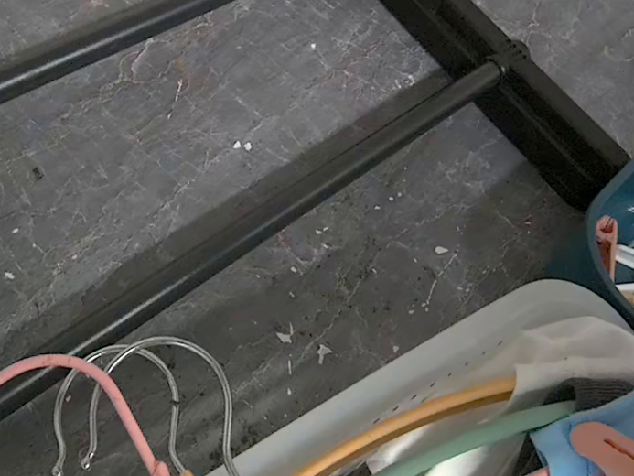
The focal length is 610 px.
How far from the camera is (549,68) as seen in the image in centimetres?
53.2

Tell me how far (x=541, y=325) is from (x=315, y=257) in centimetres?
14.7

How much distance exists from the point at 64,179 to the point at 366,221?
194 mm

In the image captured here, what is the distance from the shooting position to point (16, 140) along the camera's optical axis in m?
0.372

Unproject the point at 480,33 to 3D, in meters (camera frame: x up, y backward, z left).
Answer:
(0.143, -0.472, -0.121)

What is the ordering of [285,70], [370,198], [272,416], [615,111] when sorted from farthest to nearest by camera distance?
1. [615,111]
2. [285,70]
3. [370,198]
4. [272,416]

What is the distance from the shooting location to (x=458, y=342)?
0.882 feet

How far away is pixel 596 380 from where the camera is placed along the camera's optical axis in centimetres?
24.5

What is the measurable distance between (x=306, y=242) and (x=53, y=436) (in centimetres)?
18.1

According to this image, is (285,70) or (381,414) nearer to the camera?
(381,414)

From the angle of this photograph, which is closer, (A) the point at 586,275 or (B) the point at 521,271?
(A) the point at 586,275

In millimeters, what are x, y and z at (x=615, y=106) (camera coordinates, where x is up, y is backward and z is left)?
(101, -530, -245)

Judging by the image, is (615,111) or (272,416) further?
(615,111)

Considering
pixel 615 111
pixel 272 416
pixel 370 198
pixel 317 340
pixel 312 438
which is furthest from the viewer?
pixel 615 111

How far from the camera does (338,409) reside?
23.8 cm

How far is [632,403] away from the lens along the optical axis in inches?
9.03

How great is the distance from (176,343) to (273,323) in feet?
0.191

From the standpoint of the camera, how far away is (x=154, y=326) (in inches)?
13.51

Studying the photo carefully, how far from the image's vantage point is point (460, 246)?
42.4 centimetres

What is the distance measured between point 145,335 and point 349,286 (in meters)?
0.129

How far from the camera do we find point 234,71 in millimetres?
442

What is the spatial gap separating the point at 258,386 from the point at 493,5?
1.262 feet

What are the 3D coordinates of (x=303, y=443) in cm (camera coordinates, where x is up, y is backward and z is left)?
(-7.1, -22.5, 0.6)
